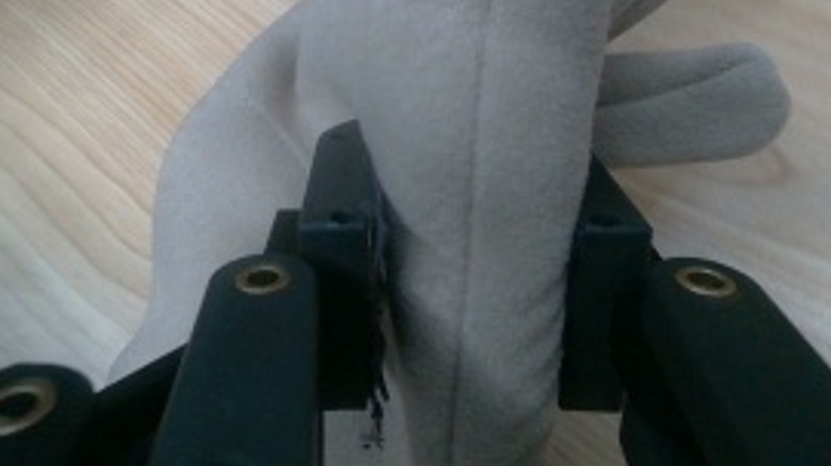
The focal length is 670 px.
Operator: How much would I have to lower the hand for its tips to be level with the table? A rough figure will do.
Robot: I'd estimate 5 cm.
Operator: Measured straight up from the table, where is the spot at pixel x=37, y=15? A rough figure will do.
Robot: Its height is 0 cm.
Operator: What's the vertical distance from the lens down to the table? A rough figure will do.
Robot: The camera is at 15 cm.
